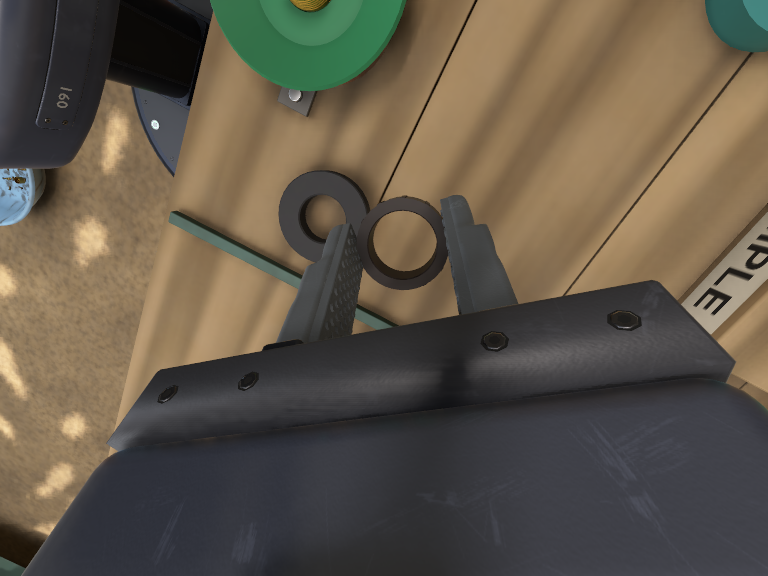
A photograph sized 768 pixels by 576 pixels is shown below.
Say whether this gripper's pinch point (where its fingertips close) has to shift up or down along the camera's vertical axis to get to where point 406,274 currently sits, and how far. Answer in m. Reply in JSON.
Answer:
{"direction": "down", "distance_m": 0.020}

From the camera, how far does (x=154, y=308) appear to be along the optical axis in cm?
32.2

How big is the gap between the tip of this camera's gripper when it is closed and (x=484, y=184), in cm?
12.3

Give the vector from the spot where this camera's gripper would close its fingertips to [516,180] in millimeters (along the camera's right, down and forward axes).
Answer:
(87, -50, 88)

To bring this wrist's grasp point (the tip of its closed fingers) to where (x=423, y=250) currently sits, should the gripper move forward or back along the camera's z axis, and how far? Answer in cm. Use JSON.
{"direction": "forward", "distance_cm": 11.4}

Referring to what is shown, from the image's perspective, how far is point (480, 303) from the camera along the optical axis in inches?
3.40

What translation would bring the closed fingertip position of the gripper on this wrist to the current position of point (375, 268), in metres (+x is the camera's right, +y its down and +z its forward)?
(-0.011, 0.017, 0.001)

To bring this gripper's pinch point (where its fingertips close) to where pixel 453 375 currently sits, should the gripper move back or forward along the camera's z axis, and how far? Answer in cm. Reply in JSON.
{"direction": "back", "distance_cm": 9.6}

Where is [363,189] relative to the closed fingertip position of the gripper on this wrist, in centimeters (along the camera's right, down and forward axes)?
(-2.3, -4.9, 10.5)

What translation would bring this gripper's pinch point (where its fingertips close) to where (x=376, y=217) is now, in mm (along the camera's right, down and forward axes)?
(-10, -5, -6)

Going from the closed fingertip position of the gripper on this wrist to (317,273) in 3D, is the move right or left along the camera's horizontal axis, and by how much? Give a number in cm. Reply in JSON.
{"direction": "left", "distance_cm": 3.1}

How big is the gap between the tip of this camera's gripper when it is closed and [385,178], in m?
0.12

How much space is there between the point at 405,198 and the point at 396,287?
0.04 meters

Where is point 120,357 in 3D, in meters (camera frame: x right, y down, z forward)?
(-1.086, 0.286, 1.403)

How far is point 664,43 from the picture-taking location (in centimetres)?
20.5

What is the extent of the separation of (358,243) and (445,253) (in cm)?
3.9

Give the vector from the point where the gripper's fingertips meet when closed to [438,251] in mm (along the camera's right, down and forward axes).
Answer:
(17, 10, -5)

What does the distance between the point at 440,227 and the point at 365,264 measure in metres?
0.04

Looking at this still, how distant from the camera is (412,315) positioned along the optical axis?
287mm

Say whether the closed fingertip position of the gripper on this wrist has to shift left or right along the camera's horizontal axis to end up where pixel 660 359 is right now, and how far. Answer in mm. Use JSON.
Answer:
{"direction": "right", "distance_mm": 33}
